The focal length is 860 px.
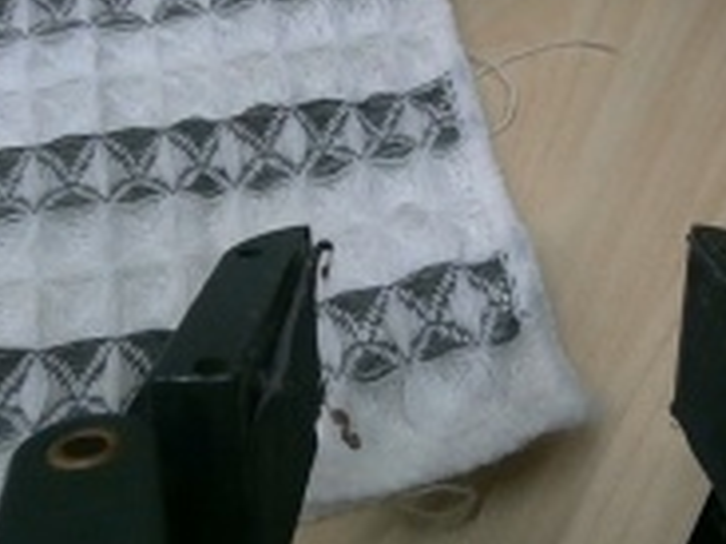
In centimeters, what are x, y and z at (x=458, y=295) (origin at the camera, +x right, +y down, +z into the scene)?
(1.4, 0.3, 12.7)

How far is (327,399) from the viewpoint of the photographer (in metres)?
0.123

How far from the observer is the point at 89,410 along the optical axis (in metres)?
0.123

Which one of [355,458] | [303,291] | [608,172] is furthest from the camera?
[608,172]

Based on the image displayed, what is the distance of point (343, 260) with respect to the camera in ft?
0.433

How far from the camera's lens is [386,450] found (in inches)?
4.68

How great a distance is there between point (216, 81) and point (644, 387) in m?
0.086

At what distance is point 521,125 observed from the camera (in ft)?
0.479

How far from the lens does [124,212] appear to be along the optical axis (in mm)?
137

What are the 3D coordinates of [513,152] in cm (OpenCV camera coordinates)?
(2.6, -2.0, 14.3)

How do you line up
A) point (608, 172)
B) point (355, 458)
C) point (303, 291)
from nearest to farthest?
point (303, 291) → point (355, 458) → point (608, 172)

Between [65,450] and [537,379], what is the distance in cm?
7.0

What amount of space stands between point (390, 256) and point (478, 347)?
20 mm

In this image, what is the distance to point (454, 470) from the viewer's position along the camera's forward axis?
11.7 centimetres

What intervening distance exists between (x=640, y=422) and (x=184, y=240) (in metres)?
0.074

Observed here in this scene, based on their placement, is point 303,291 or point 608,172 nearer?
point 303,291

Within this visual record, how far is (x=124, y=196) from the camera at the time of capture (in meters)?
0.139

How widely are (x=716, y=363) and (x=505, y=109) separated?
0.072 metres

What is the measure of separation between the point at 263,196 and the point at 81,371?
1.47 inches

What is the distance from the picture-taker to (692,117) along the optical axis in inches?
5.70

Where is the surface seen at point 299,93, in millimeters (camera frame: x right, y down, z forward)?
(-10, -30, 146)

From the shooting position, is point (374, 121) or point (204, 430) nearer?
point (204, 430)
